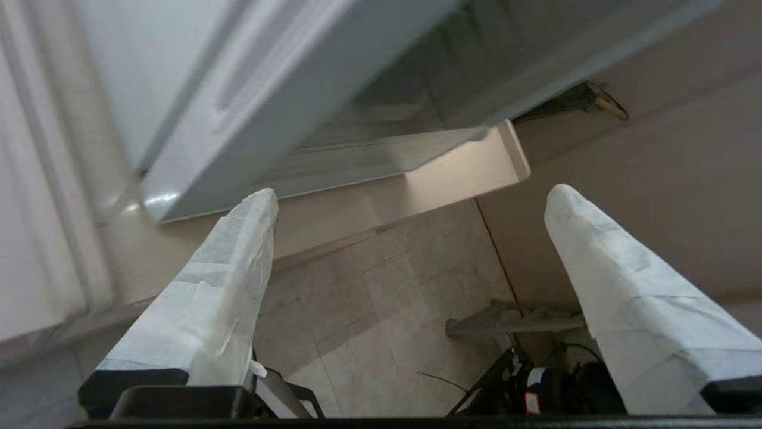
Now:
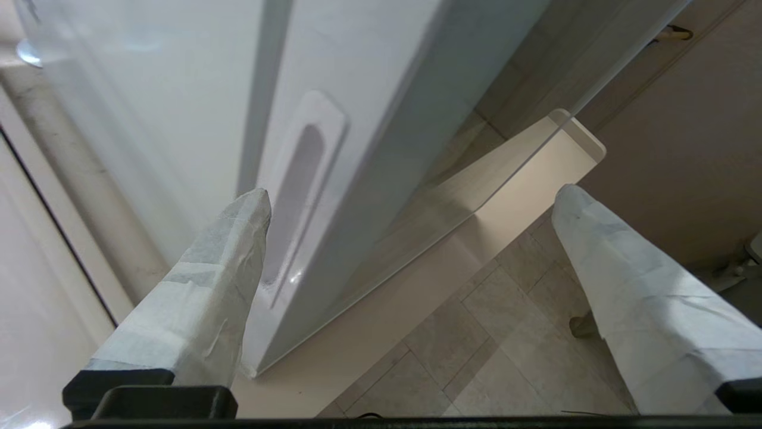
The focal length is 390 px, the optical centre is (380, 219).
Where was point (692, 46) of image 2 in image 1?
[625, 127]
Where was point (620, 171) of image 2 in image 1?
[534, 209]
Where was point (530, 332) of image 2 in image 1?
[411, 319]
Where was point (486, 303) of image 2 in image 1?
[382, 281]
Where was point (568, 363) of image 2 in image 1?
[432, 355]
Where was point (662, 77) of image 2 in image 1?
[595, 142]
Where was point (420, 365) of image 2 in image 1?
[303, 315]
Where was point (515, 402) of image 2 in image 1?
[376, 373]
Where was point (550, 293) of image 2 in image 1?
[440, 292]
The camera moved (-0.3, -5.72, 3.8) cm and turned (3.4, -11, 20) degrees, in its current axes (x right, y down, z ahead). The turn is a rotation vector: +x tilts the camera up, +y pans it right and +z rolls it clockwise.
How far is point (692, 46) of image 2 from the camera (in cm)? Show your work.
Same point in image 1: (625, 127)
Lens distortion: small
Without the rotation = (625, 127) rotated by (-3.4, 11, -20) degrees = (685, 38)
Shift in y = 38 - 46 = -8 px, too small to triangulate
Estimated depth ≈ 160.3 cm
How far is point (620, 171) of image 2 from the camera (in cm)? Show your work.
Same point in image 1: (534, 209)
Lens distortion: small
Without the rotation = (534, 209) rotated by (-3.4, 11, -20) degrees = (616, 161)
Shift in y = 161 - 171 = -10 px
Pixels from centre = 161 - 219 = -58 px
Depth = (focal length × move down - pixels from centre × move ahead) / shift = (390 × (-5.72) - (-58) × 3.8) / (-10) = (-2230.8 - (-220.4)) / (-10) = -2010.4 / (-10) = 201.0 cm
